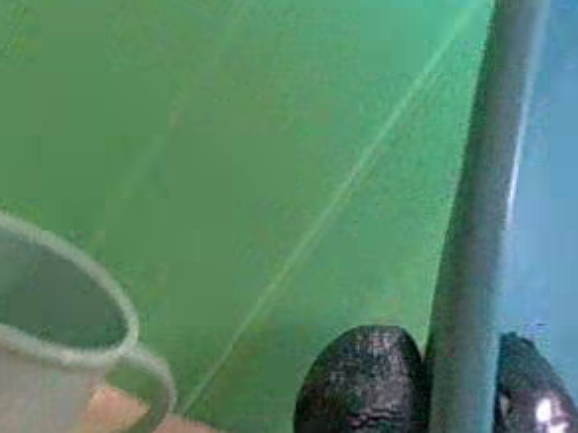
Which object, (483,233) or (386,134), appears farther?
(386,134)

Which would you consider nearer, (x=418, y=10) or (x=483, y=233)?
(x=483, y=233)

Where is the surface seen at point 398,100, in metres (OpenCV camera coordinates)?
(0.048, -0.050, 0.353)

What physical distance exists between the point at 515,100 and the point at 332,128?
0.958 feet

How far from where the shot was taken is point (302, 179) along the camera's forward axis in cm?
36.0

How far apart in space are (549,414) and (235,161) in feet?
0.966

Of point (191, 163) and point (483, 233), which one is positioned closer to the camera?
point (483, 233)

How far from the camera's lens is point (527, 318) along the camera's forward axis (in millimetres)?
123

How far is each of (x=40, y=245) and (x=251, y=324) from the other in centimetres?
11.6

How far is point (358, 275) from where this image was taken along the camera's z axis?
379 millimetres

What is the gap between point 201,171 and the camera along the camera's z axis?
0.354 meters

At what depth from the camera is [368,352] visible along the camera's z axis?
3.09 inches

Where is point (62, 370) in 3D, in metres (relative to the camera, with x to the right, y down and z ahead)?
(-0.070, 0.049, 0.256)

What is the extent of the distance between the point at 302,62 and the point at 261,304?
0.112 meters

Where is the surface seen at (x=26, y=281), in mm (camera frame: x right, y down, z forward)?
(-93, 24, 297)

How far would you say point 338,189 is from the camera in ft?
1.194

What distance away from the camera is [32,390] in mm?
254

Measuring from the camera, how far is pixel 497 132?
63mm

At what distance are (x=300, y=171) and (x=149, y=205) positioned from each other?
0.218 ft

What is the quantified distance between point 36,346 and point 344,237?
0.533 ft

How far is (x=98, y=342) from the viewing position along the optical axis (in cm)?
28.7
